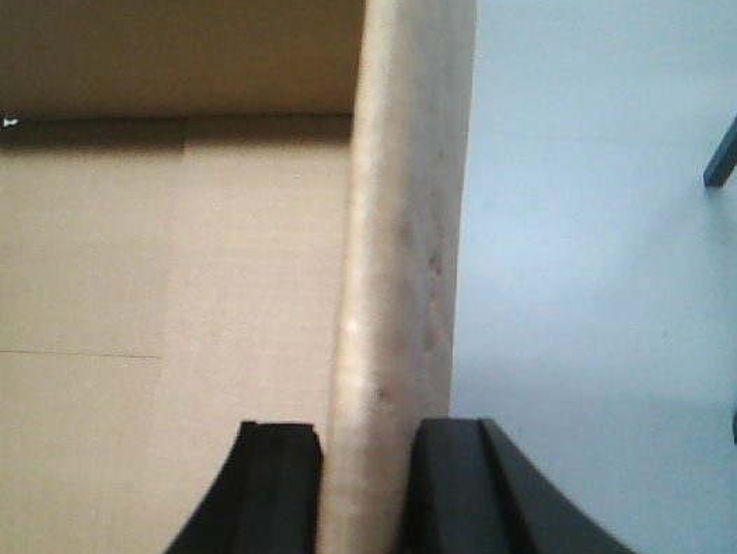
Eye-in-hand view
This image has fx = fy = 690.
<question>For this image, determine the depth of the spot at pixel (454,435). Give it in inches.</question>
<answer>4.1 in, roughly.</answer>
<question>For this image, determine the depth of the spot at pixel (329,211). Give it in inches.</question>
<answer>12.8 in, roughly.</answer>
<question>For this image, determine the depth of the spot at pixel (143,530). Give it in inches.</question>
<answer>12.1 in, roughly.</answer>
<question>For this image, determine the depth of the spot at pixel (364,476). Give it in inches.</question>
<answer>3.7 in, roughly.</answer>
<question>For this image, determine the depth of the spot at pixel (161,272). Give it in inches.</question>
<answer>13.5 in, roughly.</answer>
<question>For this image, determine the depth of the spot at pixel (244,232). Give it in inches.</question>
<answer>13.2 in, roughly.</answer>
